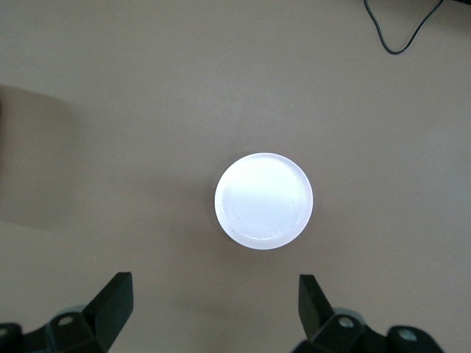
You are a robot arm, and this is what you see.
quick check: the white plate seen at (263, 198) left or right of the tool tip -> right
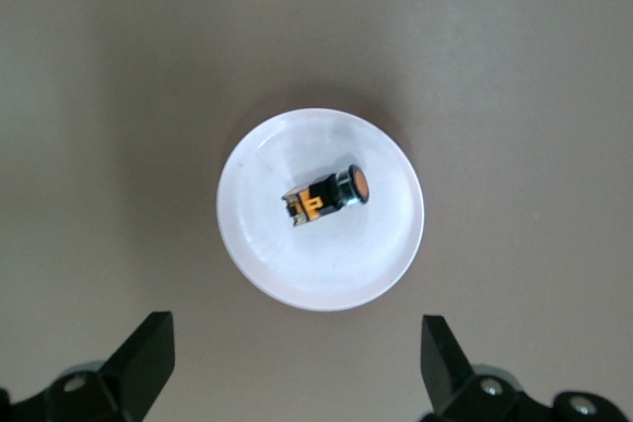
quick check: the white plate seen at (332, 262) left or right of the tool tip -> right
